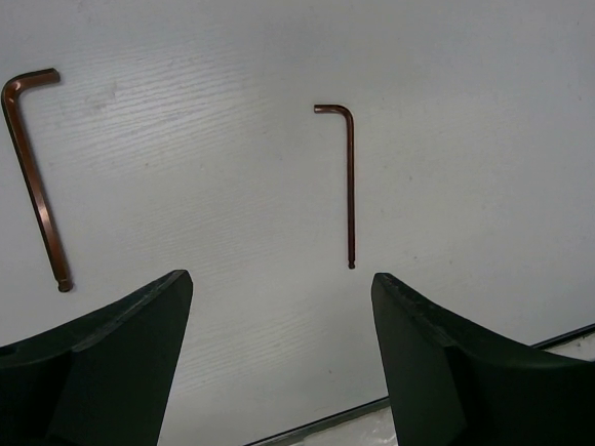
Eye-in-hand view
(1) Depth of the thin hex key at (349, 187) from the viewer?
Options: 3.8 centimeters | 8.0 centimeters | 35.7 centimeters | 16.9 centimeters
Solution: 35.7 centimeters
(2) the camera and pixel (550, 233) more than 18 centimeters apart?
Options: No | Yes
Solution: Yes
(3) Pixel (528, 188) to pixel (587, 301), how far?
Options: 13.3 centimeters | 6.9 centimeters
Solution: 13.3 centimeters
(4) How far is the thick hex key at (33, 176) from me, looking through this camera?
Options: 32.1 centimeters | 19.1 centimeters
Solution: 32.1 centimeters
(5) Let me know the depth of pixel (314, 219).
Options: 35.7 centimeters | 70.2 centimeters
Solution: 35.7 centimeters
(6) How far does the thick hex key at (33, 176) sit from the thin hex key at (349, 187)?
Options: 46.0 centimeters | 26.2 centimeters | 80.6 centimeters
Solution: 26.2 centimeters
